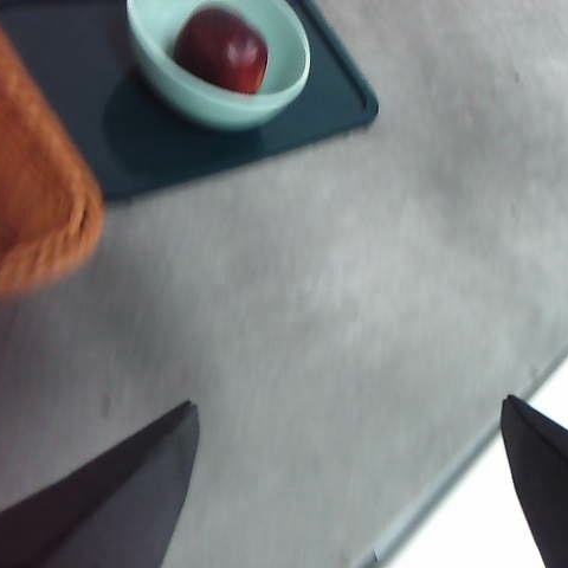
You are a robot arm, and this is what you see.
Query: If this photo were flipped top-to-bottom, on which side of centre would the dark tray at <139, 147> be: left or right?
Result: Left.
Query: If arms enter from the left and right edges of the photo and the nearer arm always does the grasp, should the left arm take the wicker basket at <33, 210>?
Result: Yes.
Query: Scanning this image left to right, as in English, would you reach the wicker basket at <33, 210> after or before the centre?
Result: Before.
